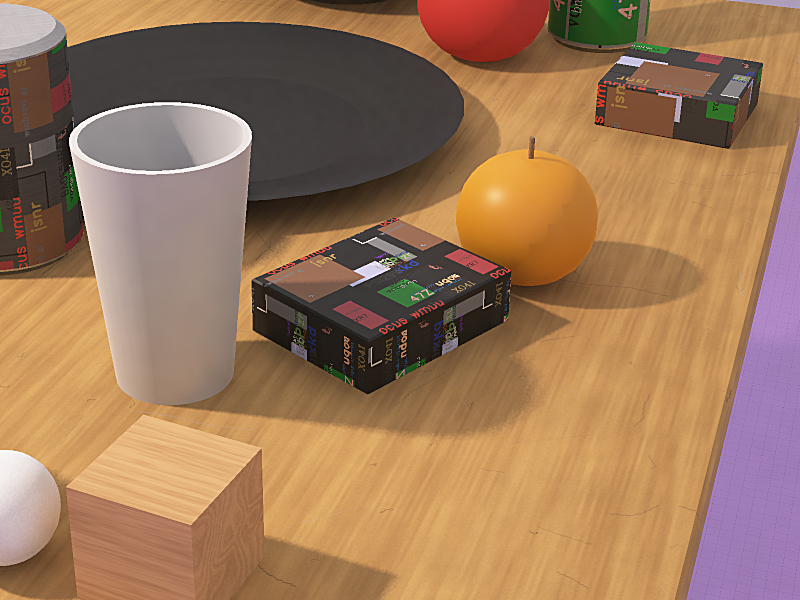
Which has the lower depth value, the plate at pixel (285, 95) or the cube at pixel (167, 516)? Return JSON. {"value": "cube"}
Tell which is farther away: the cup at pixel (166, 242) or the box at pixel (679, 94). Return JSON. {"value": "box"}
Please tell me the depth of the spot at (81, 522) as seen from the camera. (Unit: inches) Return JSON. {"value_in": 19.6}
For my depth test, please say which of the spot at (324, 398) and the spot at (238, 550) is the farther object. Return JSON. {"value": "spot at (324, 398)"}
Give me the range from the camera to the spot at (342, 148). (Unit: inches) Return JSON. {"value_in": 33.0}
